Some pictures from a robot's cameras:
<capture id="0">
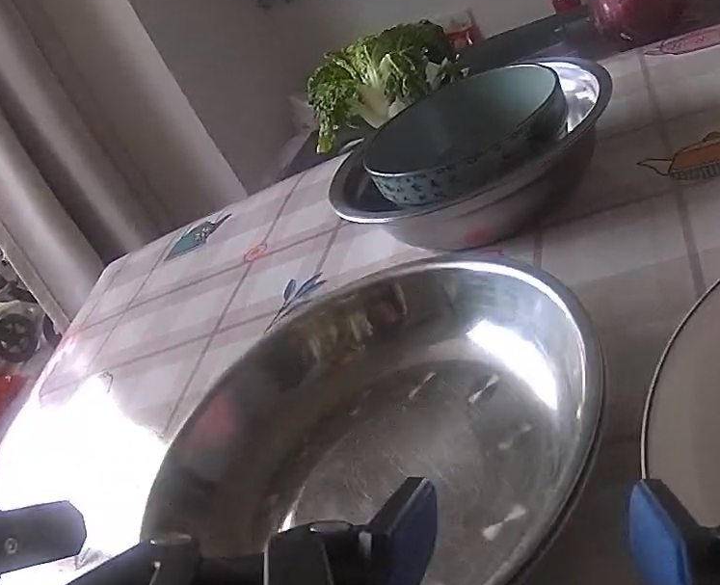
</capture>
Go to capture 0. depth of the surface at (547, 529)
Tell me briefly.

Maybe 17.7 centimetres.

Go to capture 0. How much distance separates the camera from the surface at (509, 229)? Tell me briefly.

35.8 centimetres, roughly.

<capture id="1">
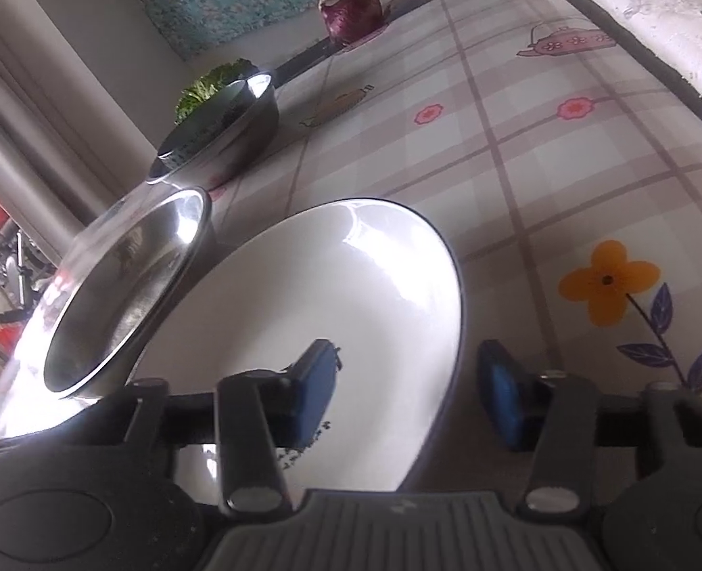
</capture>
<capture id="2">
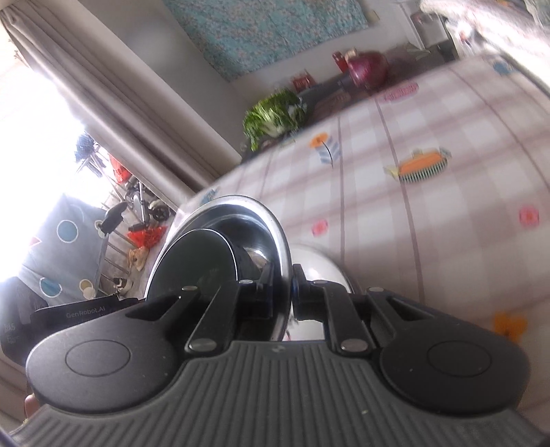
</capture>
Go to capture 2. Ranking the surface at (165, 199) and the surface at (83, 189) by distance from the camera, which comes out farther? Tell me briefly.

The surface at (83, 189) is the farther one.

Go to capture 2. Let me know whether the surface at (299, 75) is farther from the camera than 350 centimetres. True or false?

False

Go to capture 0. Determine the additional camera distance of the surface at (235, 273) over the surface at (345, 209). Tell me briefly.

Approximately 14.0 centimetres.

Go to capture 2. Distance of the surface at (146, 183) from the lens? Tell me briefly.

Maybe 154.9 centimetres.

